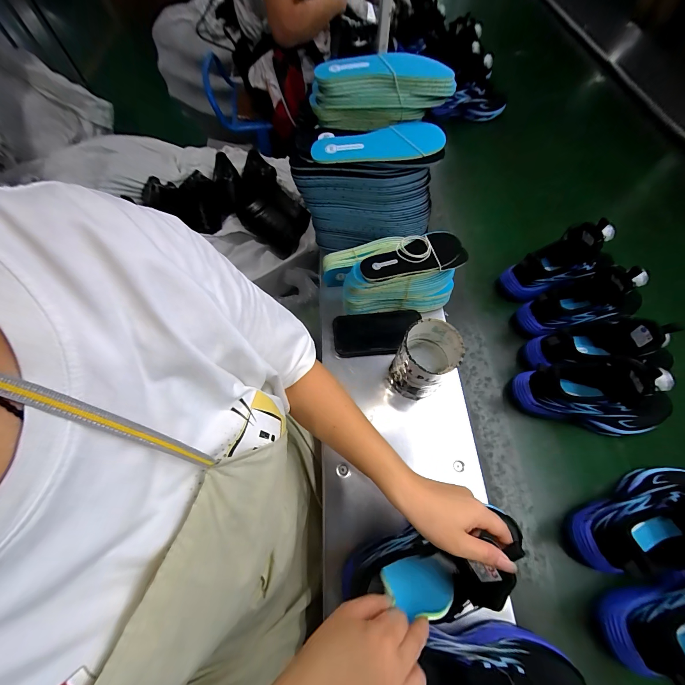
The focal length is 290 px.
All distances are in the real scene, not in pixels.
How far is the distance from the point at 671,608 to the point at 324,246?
712mm

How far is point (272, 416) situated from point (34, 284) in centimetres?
16.2

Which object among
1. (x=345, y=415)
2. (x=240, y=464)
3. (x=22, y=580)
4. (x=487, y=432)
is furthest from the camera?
(x=487, y=432)

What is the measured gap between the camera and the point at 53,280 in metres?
0.143

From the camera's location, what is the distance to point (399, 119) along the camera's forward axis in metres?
0.458

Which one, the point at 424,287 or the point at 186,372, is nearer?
the point at 186,372

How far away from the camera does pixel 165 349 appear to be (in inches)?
6.79

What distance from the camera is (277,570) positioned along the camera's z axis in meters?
0.318

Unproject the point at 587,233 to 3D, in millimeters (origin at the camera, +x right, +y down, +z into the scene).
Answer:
(424, -189, 504)

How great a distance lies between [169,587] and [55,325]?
15.6 centimetres

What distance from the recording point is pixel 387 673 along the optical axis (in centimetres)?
20.0

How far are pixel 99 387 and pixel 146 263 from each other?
0.071 m

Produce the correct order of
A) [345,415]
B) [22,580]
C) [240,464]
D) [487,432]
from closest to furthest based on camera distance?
[22,580], [240,464], [345,415], [487,432]

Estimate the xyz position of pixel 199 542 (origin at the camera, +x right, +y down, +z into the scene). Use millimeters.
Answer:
(-90, 126, 183)

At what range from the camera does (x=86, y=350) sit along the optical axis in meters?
0.147

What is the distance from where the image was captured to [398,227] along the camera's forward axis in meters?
0.547

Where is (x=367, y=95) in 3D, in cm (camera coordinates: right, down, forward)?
(3.7, -36.5, 43.0)

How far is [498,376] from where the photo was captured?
51.8cm

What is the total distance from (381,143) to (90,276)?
45.6 cm

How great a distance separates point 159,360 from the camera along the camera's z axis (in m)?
0.173

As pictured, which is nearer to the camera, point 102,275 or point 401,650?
point 102,275

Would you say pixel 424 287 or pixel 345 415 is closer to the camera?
pixel 345 415

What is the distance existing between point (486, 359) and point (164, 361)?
0.517 m
